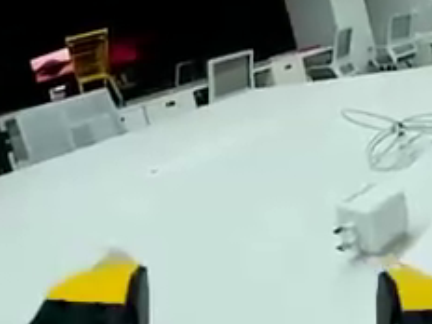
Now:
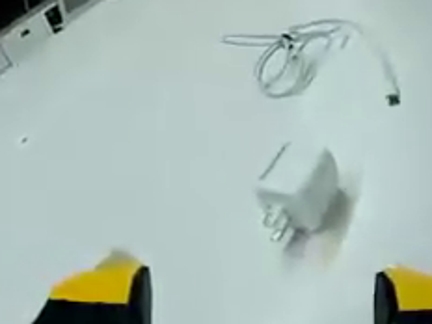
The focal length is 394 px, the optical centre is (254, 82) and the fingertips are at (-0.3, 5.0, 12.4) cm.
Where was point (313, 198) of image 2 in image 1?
[381, 222]
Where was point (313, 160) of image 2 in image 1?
[389, 195]
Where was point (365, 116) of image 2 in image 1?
out of view
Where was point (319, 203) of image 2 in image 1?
[385, 231]
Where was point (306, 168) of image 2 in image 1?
[381, 198]
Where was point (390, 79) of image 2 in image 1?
out of view
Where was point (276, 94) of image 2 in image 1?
[380, 167]
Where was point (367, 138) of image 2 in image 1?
out of view
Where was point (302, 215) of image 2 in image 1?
[369, 234]
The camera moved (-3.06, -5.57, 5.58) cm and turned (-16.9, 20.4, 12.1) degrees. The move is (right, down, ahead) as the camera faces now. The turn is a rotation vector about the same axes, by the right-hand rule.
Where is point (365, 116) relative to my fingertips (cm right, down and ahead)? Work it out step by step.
In image 1: out of view, so can't triangulate
Estimated depth ≈ 28.6 cm
Right of the camera ≈ 8.3 cm
Down from the camera ≈ 2.5 cm
Offset = (right, down, depth) - fingertips = (8.3, 2.5, 28.6) - (-0.3, 5.0, 12.4) = (8.6, -2.5, 16.2) cm
Between the fingers? no
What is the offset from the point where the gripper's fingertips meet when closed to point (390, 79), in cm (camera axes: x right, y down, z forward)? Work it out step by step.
In image 1: out of view, so can't triangulate
Estimated depth ≈ 31.3 cm
Right of the camera ≈ 11.2 cm
Down from the camera ≈ -0.3 cm
Offset = (right, down, depth) - fingertips = (11.2, -0.3, 31.3) - (-0.3, 5.0, 12.4) = (11.5, -5.3, 18.9) cm
Between the fingers? no
